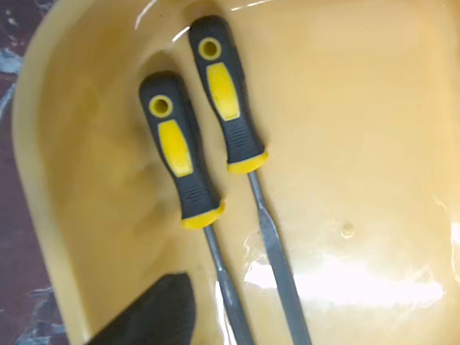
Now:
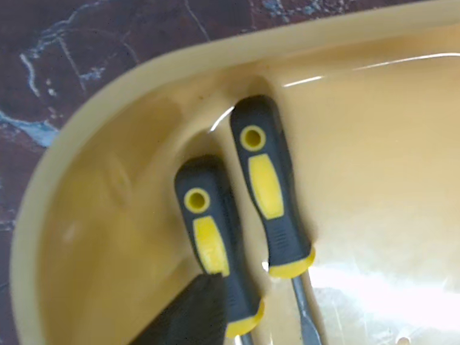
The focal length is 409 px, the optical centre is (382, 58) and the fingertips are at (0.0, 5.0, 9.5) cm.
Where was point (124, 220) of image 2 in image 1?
[95, 125]
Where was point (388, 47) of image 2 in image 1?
out of view
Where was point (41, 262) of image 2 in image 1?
[40, 142]
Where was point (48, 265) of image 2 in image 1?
[45, 145]
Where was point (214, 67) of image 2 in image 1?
out of view
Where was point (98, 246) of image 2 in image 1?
[76, 144]
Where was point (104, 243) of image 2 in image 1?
[81, 143]
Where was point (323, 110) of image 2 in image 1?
[270, 31]
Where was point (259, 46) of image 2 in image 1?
out of view
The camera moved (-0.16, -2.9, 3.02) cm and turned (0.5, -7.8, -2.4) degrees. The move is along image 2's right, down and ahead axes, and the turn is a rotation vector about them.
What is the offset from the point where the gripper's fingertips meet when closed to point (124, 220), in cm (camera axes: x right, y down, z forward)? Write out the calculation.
Match in image 1: (95, 125)
Lens distortion: small
With the camera's turn undone = (95, 125) rotated by (-0.5, 7.8, 2.4) degrees = (169, 113)
Disparity in y = 113 - 220 = -107 px
Pixels from centre = 113 - 58 = 55 px
Depth = (focal length × move down - pixels from centre × move ahead) / disparity = (409 × (-2.9) - 55 × 3.02) / (-107) = (-1186.1 - 166.1) / (-107) = -1352.2 / (-107) = 12.6 cm
Right of the camera ≈ -7.9 cm
Down from the camera ≈ 4.7 cm
From the fingertips = (right, down, depth) - fingertips = (-7.9, 4.7, 12.6) - (0.0, 5.0, 9.5) = (-7.9, -0.3, 3.1) cm
If I closed now, would that point be between the fingertips? no
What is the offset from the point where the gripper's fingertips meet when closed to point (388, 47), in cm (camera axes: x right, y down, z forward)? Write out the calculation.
Match in image 1: out of view, so can't triangulate
Depth by eye ≈ 14.7 cm
Right of the camera = (x - centre x) × depth / focal length = (388 - 382) × 14.7 / 409 = 0.2 cm
Down from the camera = (y - centre y) × depth / focal length = (47 - 58) × 14.7 / 409 = -0.4 cm
From the fingertips = (right, down, depth) - fingertips = (0.2, -0.4, 14.7) - (0.0, 5.0, 9.5) = (0.2, -5.4, 5.2) cm
If I closed now, would that point be between the fingertips? no
